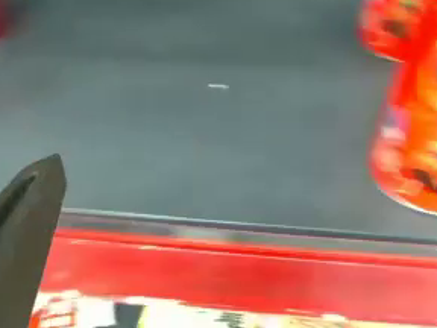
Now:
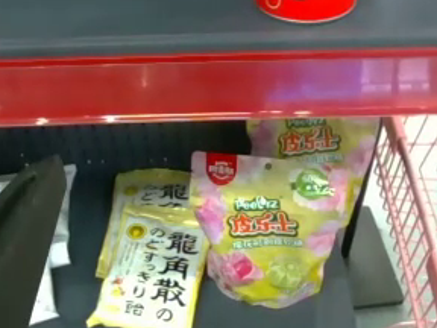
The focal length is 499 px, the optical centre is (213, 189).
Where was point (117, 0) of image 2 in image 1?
[204, 145]
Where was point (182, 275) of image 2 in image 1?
out of view
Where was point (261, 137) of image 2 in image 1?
hidden
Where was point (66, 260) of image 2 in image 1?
[107, 321]
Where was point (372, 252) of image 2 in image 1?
hidden
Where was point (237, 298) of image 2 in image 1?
out of view
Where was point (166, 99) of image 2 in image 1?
[257, 293]
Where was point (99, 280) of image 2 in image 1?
out of view
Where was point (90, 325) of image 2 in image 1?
out of view
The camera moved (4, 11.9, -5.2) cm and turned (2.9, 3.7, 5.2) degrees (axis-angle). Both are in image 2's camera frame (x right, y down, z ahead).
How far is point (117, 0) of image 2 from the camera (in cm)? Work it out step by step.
Match in image 1: (204, 145)
Lens distortion: small
Corrected for the turn = (204, 145) rotated by (-2.9, -3.7, -5.2) degrees = (169, 173)
Shift in y = 173 − 0 = 173 px
Pixels from centre = 173 − 189 = -16 px
Depth = (focal length × move down − pixels from centre × move ahead) ÷ shift = (499 × 11.9 − (-16) × (-5.2)) ÷ 173 = (5938.1 − 83.2) ÷ 173 = 5854.9 ÷ 173 = 33.8 cm
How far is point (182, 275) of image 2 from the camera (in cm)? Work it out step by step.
Match in image 1: out of view, so can't triangulate
Depth ≈ 64.7 cm
